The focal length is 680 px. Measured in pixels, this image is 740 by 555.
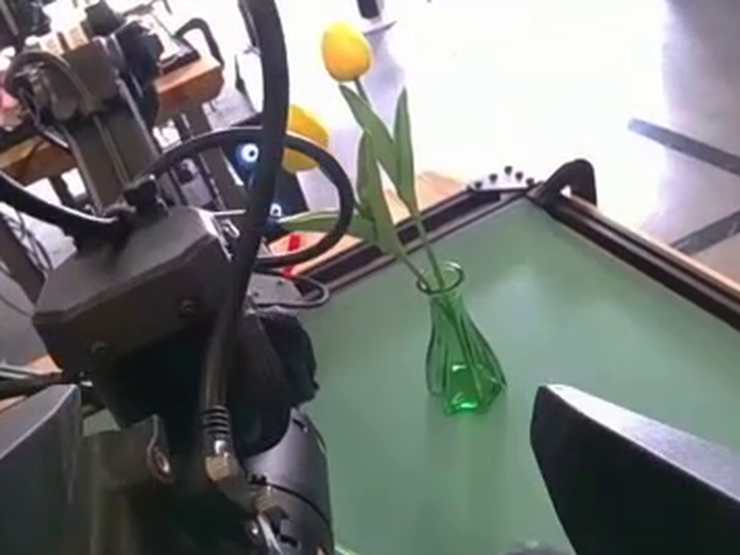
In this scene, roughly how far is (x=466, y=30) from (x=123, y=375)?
365.4 centimetres

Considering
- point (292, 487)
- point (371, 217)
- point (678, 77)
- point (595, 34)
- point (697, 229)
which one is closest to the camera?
point (292, 487)

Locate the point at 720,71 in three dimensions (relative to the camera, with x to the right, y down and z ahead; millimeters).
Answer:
(1197, -712, 2587)

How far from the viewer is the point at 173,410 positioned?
7.76 inches

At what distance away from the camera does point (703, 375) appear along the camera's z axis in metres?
0.57

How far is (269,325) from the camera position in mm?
257

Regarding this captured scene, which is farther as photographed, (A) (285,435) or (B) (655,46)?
(B) (655,46)

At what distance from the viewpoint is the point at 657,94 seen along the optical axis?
2.58 meters

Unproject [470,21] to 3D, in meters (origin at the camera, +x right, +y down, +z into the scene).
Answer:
(0.496, -1.315, 3.646)

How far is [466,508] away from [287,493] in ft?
1.09

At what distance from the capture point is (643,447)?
8.8cm

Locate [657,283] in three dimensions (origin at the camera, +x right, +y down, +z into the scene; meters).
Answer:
(0.254, 0.007, 0.654)

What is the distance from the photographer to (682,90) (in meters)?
2.56

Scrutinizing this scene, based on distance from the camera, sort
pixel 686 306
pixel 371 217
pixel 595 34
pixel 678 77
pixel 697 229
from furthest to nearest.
1. pixel 595 34
2. pixel 678 77
3. pixel 697 229
4. pixel 686 306
5. pixel 371 217

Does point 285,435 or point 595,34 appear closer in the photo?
point 285,435

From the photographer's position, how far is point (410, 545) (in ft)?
1.65

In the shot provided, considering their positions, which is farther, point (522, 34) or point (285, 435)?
point (522, 34)

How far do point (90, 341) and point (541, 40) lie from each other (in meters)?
3.32

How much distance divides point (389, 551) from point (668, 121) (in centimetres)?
225.7

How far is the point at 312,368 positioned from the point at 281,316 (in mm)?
32

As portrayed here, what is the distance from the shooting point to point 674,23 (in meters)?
2.98

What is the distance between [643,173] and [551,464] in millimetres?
2282

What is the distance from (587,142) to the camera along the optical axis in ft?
8.04
